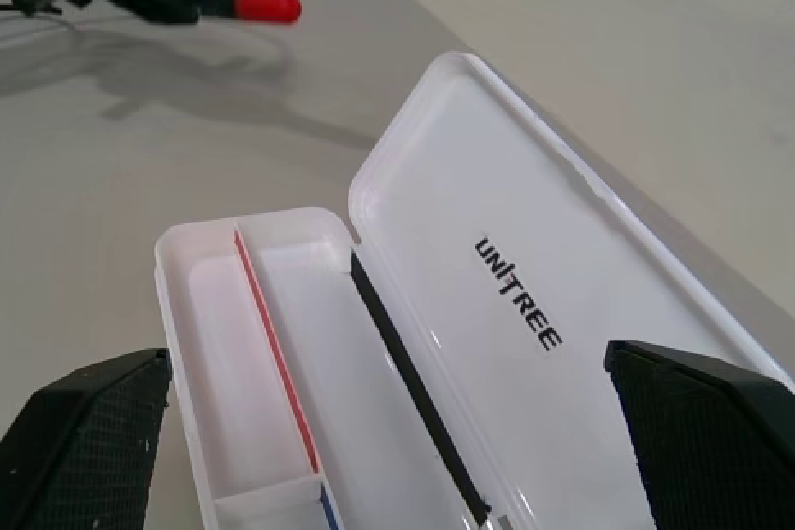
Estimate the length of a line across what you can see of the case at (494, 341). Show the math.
Actual size: about 15.2 cm
Edges: (204, 527), (656, 239)
Apparent size = sqrt((656 - 204)^2 + (527 - 239)^2) = 536 px
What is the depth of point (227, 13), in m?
0.354
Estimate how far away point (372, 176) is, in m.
0.277
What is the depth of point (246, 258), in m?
0.271
